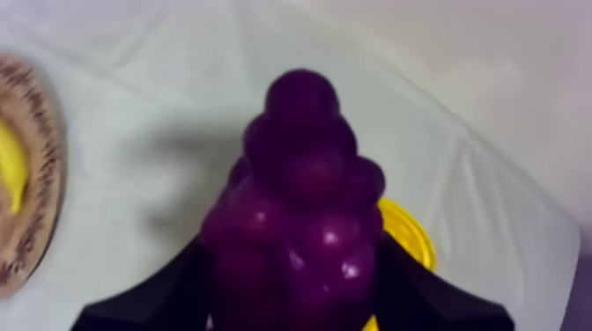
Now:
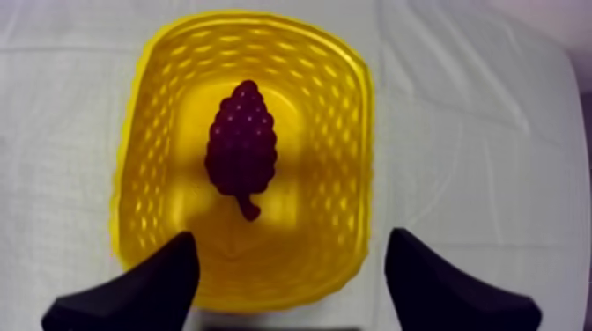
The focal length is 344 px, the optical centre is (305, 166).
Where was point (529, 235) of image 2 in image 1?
out of view
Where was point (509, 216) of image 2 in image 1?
out of view
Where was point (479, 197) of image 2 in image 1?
out of view
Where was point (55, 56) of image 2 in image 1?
[170, 103]
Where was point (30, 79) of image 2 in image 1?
[137, 114]
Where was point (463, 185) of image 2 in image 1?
out of view
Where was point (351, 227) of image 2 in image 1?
out of view
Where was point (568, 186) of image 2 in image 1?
out of view
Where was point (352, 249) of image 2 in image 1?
out of view
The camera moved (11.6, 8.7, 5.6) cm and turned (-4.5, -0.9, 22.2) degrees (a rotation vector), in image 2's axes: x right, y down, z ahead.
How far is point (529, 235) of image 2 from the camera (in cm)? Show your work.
Match in image 1: out of view, so can't triangulate
Depth by eye ≈ 39.9 cm
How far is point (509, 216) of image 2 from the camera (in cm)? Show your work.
Match in image 1: out of view, so can't triangulate
Depth by eye ≈ 39.3 cm
